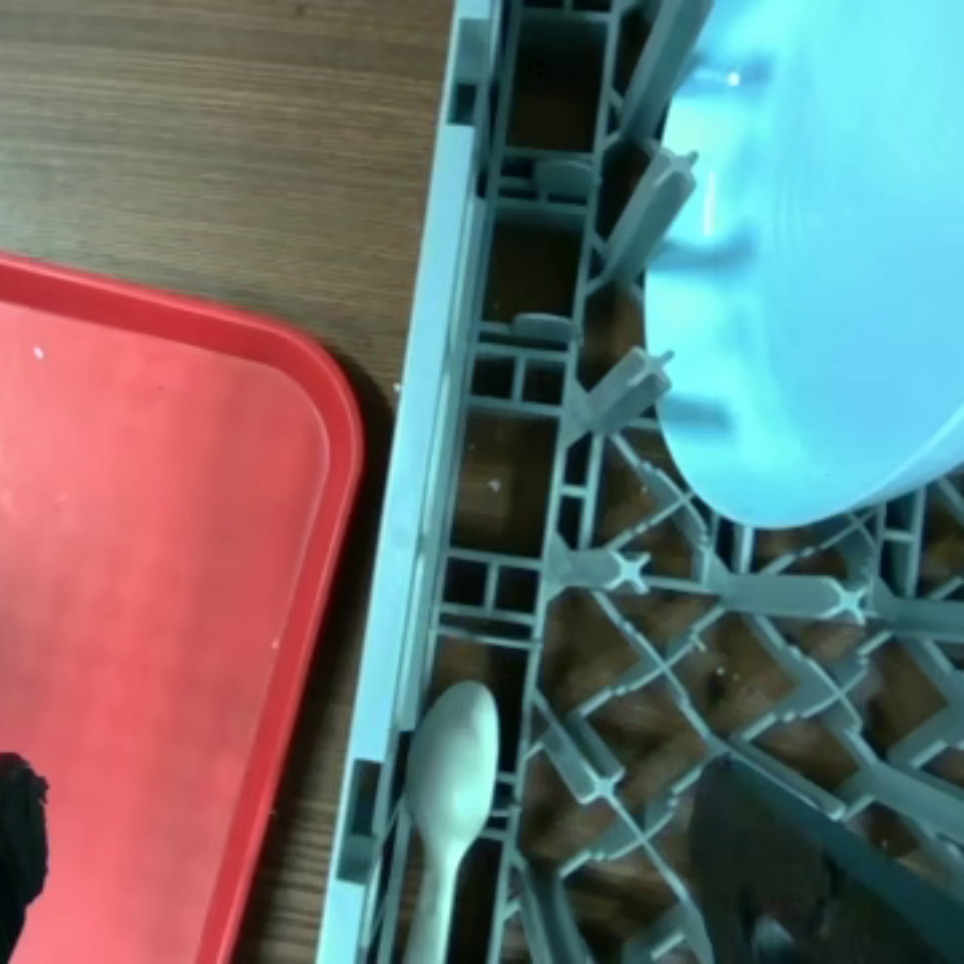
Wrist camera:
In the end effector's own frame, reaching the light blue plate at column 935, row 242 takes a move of 11.4 centimetres to the right, 4.3 centimetres up and 10.6 centimetres forward.
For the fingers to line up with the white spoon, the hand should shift 2.7 centimetres to the right.
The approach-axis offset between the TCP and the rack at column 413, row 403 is 13.3 centimetres.
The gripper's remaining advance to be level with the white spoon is 13.4 centimetres.
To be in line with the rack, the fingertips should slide 1.2 centimetres to the right.
